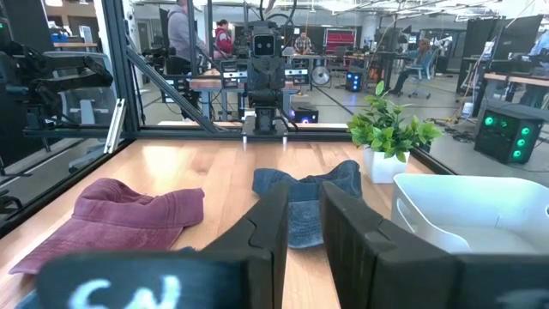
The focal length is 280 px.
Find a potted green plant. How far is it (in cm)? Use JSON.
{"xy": [388, 137], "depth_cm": 46.5}
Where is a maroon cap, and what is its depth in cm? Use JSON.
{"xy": [123, 220], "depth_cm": 34.7}
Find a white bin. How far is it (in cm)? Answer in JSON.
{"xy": [477, 215], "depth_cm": 40.3}
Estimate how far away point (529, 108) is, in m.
2.593
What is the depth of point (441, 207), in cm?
40.2
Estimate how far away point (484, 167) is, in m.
2.585
